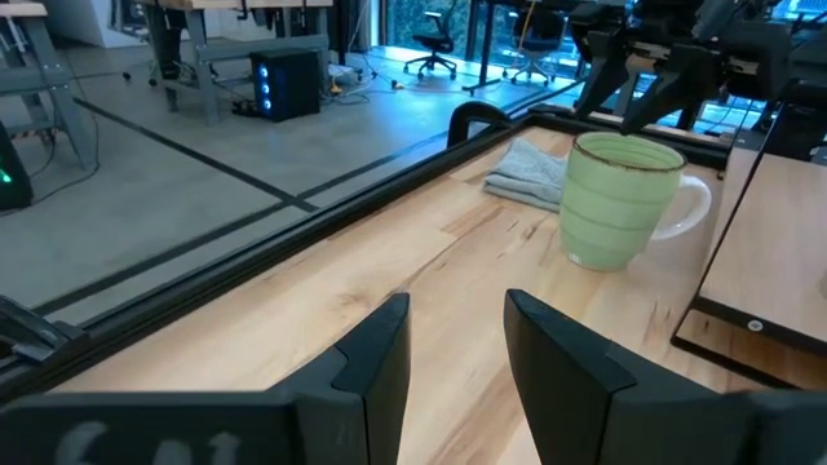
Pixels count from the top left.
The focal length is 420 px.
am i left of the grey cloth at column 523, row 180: yes
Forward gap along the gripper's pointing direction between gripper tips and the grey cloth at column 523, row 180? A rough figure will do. 39cm
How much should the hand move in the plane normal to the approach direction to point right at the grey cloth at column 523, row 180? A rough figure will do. right by 11cm; down by 5cm
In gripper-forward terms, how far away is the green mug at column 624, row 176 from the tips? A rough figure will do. 21cm
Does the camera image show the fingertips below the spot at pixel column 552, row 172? yes
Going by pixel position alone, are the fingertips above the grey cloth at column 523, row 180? no
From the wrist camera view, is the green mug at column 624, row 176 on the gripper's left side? no
